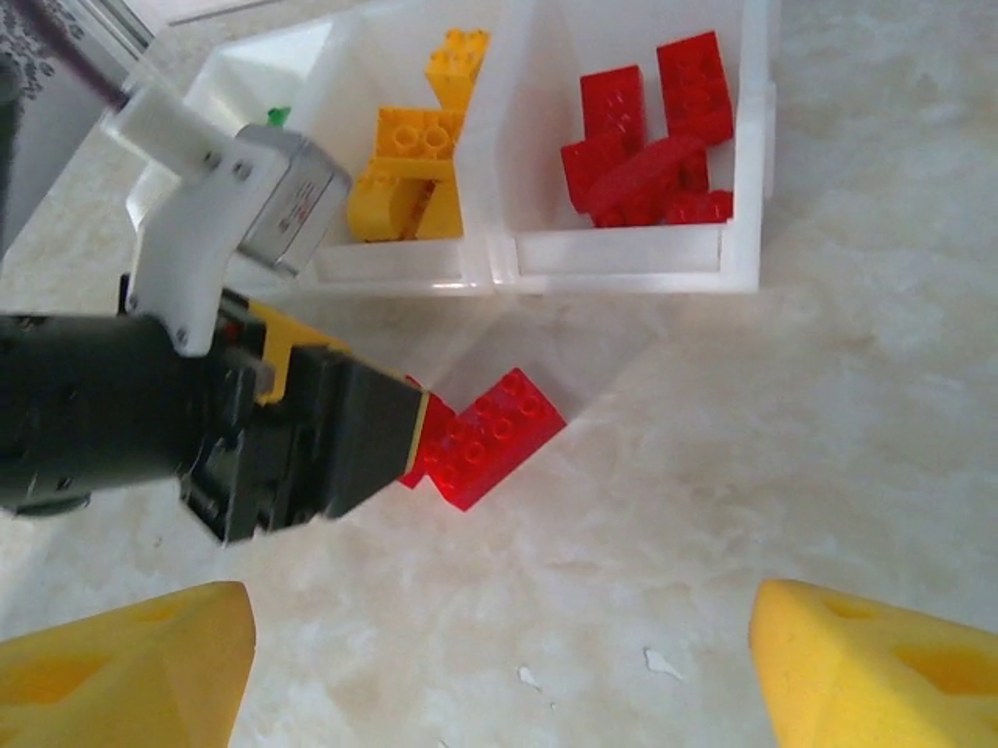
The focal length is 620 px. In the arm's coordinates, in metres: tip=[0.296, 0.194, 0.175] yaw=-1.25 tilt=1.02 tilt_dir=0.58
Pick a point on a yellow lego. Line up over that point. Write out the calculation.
Yellow lego: at (456, 63)
Spot straight below the gripper: (670, 680)
Error right in the image ≈ -0.057 m
Error up in the image ≈ 0.283 m
Image right, in the arm's axes = (cos(yaw), sin(yaw)) = (cos(-1.25), sin(-1.25)) = (0.315, -0.949)
Image up, in the arm's axes = (-sin(yaw), cos(yaw)) = (0.949, 0.315)
Move = error right × image right + error up × image up = -0.057 × (0.315, -0.949) + 0.283 × (0.949, 0.315) = (0.251, 0.143) m
New position = tip + move = (0.296, 0.194) + (0.251, 0.143) = (0.547, 0.337) m
Distance to move = √(0.251² + 0.143²) = 0.289 m
Lined up to begin with (within 0.02 m)? 0.289 ≥ 0.02, so no
